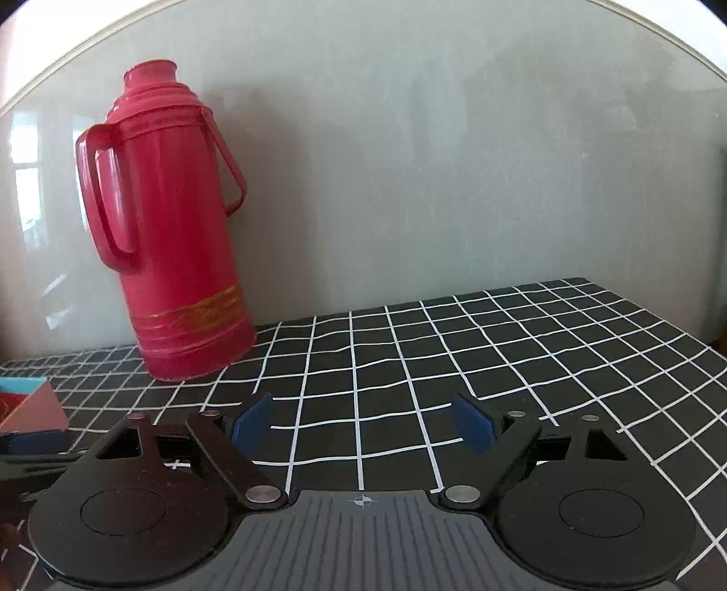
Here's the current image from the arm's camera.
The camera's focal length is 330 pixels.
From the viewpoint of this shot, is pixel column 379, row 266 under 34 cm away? No
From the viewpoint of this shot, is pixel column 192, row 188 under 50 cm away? Yes
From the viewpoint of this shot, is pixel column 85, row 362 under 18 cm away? No
